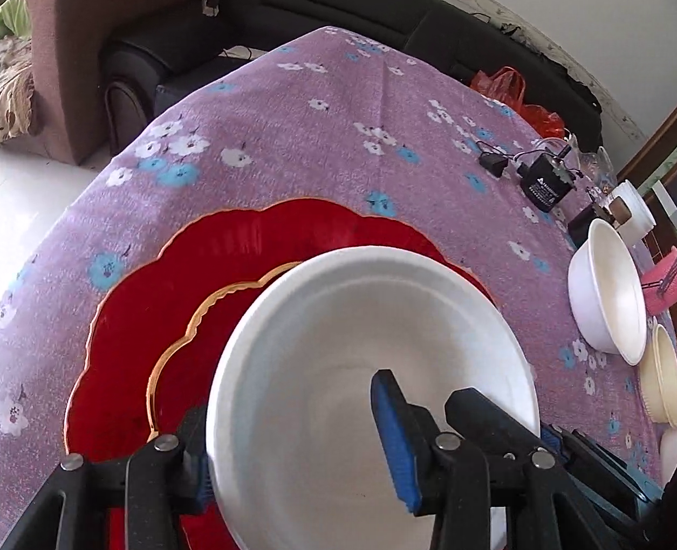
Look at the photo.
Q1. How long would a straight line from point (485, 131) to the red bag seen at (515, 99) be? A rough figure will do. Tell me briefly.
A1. Around 68 cm.

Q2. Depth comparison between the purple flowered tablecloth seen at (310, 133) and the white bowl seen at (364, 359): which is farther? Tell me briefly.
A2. The purple flowered tablecloth.

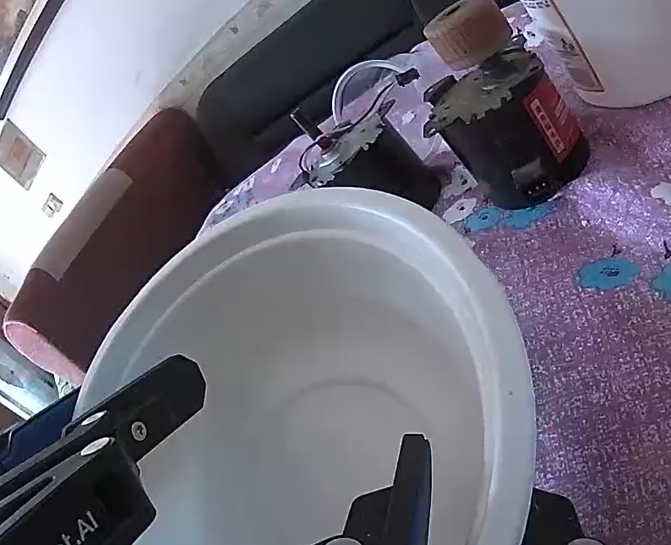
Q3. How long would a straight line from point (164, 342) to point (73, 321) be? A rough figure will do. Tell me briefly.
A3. Around 128 cm.

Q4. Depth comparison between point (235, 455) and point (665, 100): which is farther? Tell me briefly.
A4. Point (665, 100).

